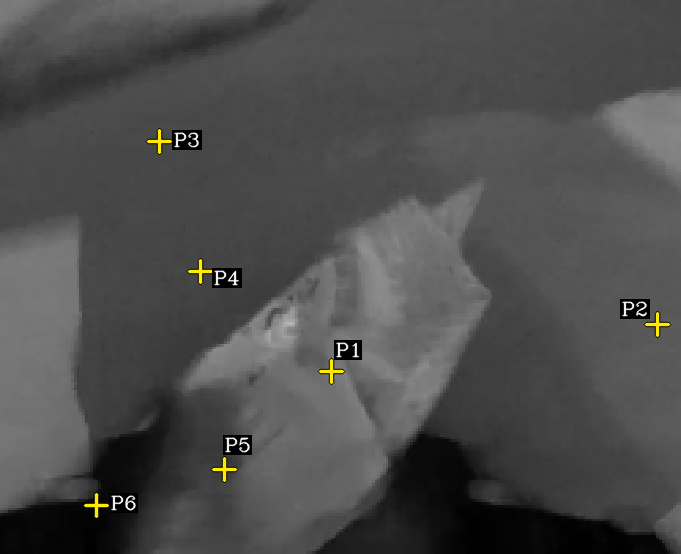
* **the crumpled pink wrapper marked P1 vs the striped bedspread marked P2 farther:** The striped bedspread.
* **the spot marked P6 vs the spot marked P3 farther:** The spot marked P3.
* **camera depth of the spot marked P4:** 0.165 m.
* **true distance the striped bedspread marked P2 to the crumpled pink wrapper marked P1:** 0.127 m.
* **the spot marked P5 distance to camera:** 0.079 m.
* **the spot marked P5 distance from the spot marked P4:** 0.098 m.
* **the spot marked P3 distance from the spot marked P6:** 0.197 m.
